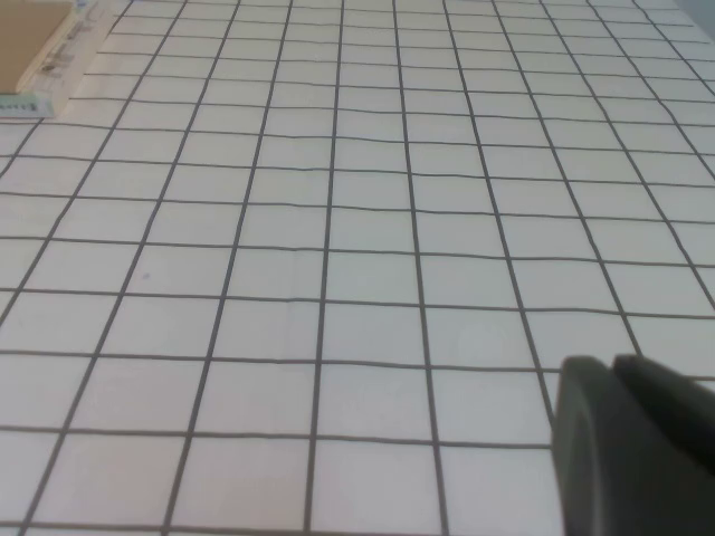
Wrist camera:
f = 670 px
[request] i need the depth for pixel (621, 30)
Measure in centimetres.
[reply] Close to 61.1 cm.
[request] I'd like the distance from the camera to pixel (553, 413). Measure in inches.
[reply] 10.9 in.
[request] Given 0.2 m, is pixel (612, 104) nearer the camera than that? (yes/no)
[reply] no
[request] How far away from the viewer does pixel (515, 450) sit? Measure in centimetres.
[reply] Roughly 26.3 cm from the viewpoint.
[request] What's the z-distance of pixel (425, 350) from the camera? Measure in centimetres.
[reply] Approximately 30.2 cm.
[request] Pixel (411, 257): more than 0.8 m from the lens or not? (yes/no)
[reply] no
